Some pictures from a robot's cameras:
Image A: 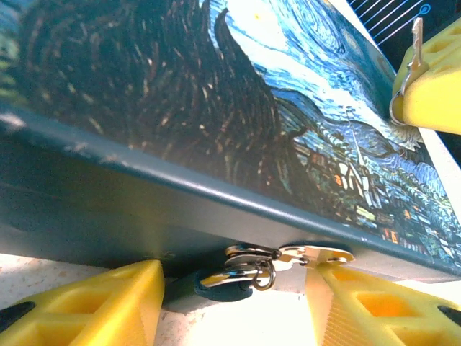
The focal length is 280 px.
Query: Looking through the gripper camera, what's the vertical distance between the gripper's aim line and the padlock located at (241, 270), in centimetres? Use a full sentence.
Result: For the arm to point straight at the padlock located at (241, 270), its up/down shift in the gripper's own frame is 1.0 cm up.
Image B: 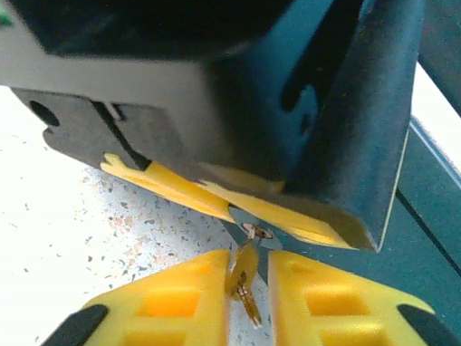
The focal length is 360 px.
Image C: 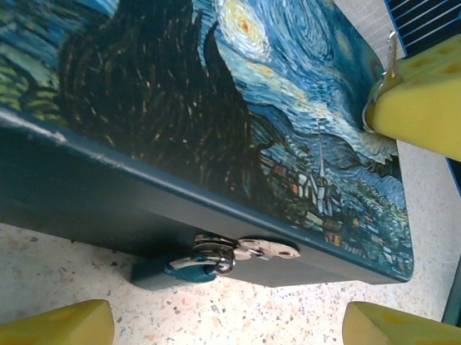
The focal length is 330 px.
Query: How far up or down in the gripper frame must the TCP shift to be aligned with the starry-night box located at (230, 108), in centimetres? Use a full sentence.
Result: In the wrist camera image, the vertical offset of the starry-night box located at (230, 108) from the gripper's pointing line is 5.5 cm up.
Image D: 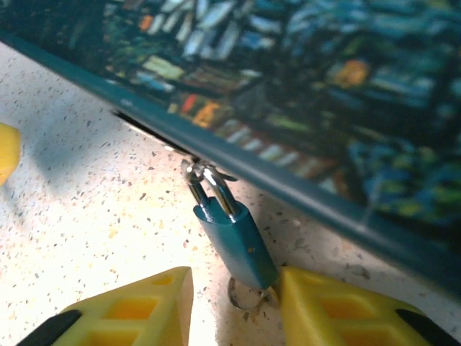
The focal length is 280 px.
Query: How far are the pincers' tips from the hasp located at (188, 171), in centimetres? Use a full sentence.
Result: The Euclidean distance from the gripper fingertips to the hasp located at (188, 171) is 4.2 cm.
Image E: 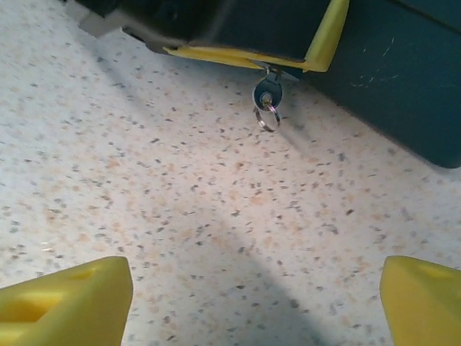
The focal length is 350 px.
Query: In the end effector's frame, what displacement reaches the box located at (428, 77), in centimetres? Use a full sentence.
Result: Using the gripper's own axes, the move from the fingertips to the box located at (428, 77) is 6.9 cm right, 3.4 cm up and 6.8 cm forward.
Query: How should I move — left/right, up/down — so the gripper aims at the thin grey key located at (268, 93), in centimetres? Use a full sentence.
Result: Getting the TCP in line with the thin grey key located at (268, 93) takes 0.6 cm right and 2.5 cm up.
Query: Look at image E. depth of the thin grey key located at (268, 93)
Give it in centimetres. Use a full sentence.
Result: From where the picture was taken, the thin grey key located at (268, 93) is about 15.0 cm away.
